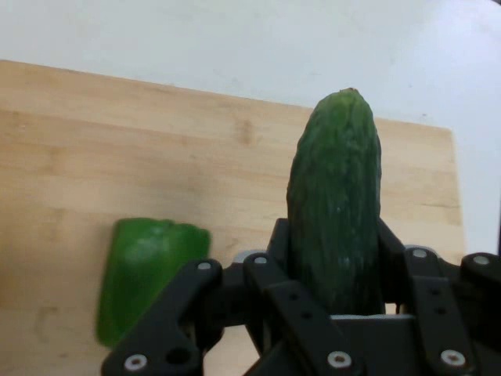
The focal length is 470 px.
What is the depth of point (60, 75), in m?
0.367
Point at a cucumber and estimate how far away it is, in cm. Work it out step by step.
Position in the image: (334, 182)
Edges: (287, 203), (379, 201)
Size in pixels = √((379 - 287)² + (203 - 201)²) = 92 px
True size ≈ 3.2 cm
Distance from the camera = focal length × true size / size in pixels = 470 × 3.2 / 92 = 16.3 cm
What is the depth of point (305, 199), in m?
0.161
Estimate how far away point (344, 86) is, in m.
0.449
